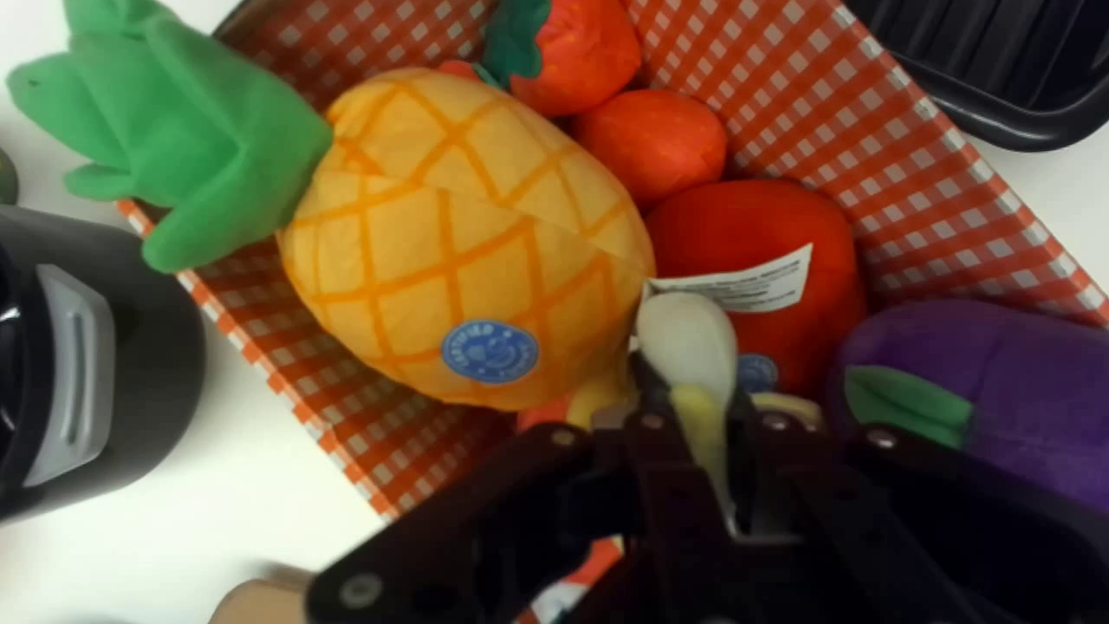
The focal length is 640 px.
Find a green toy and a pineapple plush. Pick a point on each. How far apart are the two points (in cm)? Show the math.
Green toy: pixel (217, 165), depth: about 14.6 cm
Pineapple plush: pixel (463, 243), depth: about 14.3 cm
Gap in the image plane: about 6.0 cm
Depth gap = 14.6 - 14.3 = 0.3 cm
Straight-line distance = sqrt(gap in the image plane^2 + depth gap^2) = sqrt(6.0^2 + 0.3^2) = 6.0 cm
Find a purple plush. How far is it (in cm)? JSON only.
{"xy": [1014, 360], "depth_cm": 15.5}
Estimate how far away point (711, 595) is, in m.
0.075
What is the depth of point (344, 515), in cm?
27.0
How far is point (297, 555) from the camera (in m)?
0.270
